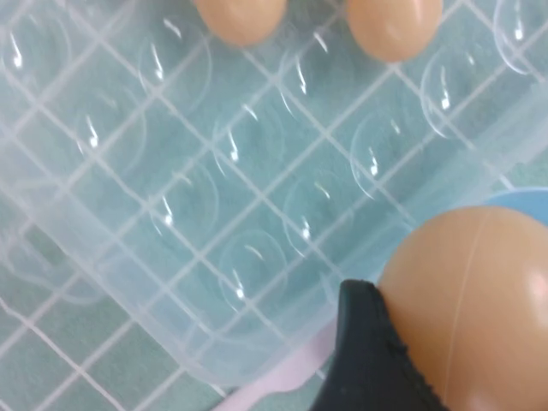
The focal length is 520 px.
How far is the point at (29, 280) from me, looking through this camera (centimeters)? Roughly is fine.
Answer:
Depth: 29 cm.
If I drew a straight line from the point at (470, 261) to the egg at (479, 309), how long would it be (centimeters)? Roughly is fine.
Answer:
~1 cm
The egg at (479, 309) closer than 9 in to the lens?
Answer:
Yes
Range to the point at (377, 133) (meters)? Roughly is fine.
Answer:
The camera is 0.27 m from the point at (377, 133).
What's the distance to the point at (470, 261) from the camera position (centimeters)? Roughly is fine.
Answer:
I'd say 11 cm.
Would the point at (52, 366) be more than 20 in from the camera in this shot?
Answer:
No
